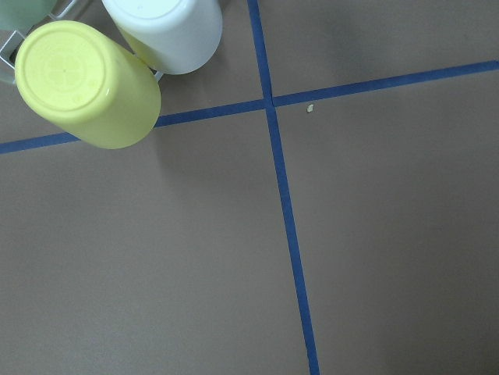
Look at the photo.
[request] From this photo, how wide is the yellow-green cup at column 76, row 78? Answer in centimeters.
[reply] Best guess: 5.7 centimeters.
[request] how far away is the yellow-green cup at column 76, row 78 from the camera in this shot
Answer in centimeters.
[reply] The depth is 19.9 centimeters.
